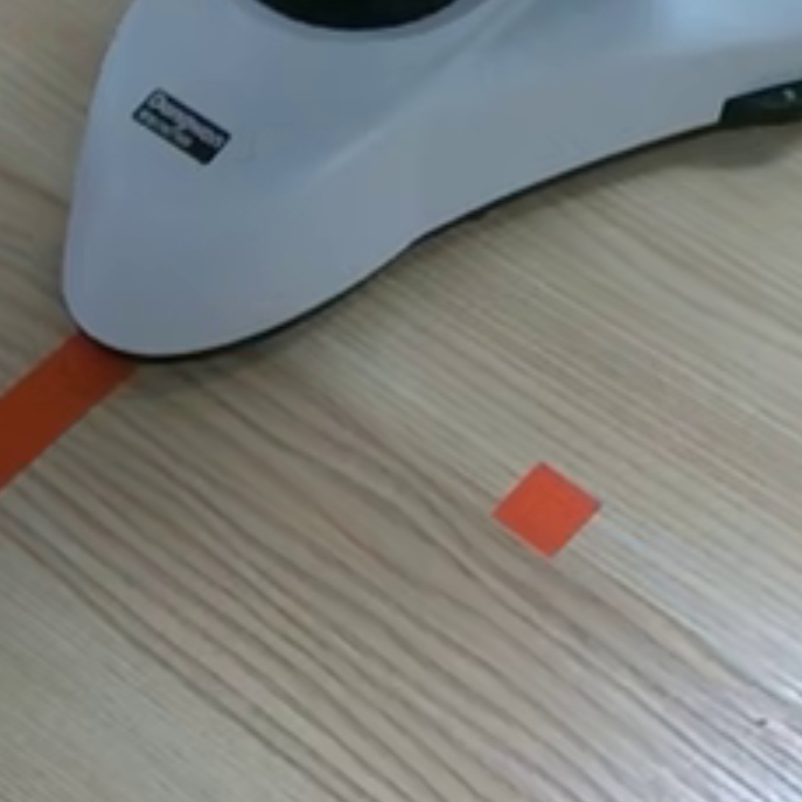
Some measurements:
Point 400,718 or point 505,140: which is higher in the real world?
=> point 505,140
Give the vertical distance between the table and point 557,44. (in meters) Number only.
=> 0.061
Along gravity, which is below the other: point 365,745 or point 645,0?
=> point 365,745
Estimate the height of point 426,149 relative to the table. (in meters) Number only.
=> 0.050
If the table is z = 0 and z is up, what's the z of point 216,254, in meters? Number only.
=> 0.041
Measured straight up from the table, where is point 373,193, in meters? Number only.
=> 0.045
